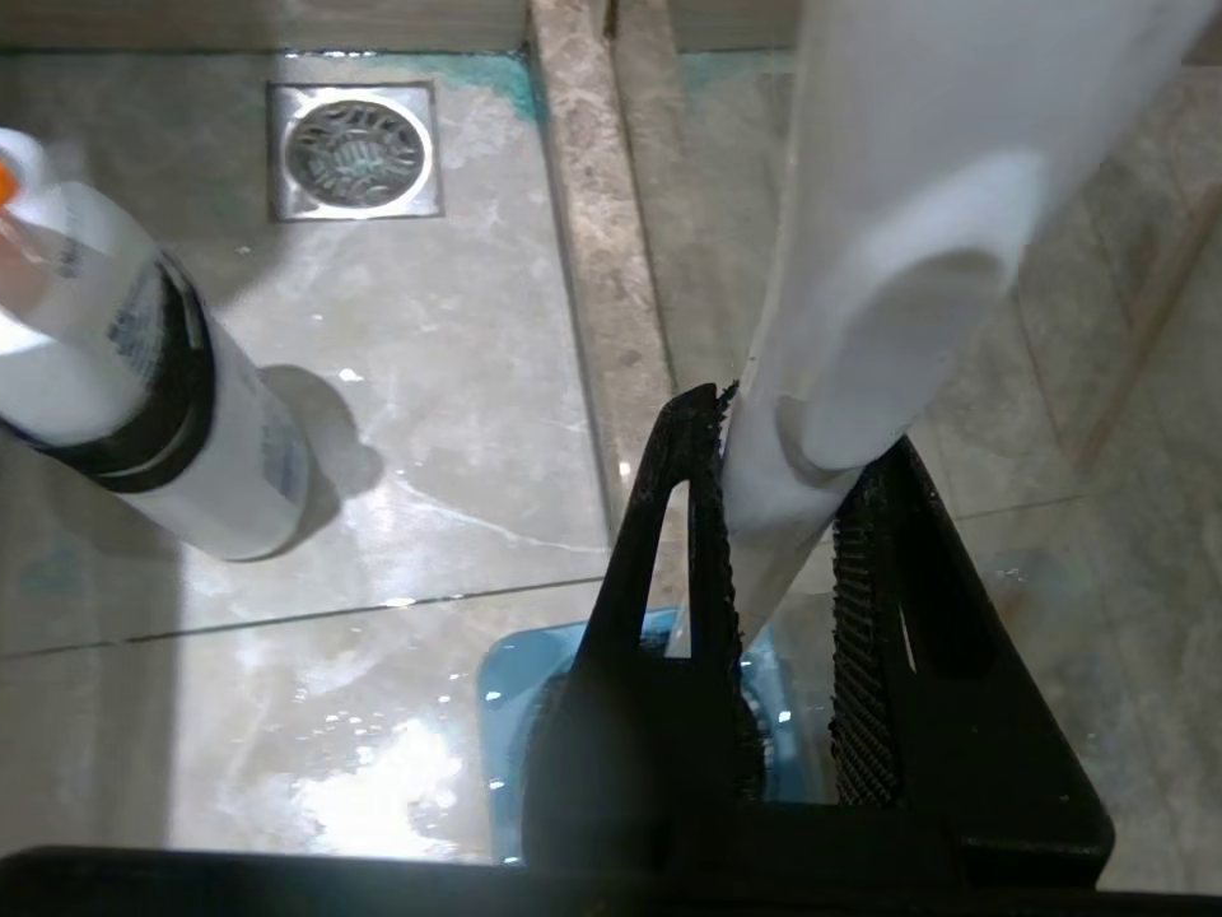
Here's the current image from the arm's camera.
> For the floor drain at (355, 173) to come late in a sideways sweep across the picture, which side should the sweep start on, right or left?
right
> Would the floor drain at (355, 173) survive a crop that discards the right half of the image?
yes
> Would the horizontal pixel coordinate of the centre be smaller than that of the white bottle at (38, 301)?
no
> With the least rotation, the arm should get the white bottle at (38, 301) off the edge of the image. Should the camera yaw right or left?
right
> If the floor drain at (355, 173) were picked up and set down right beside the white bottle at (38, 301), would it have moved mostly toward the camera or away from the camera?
toward the camera
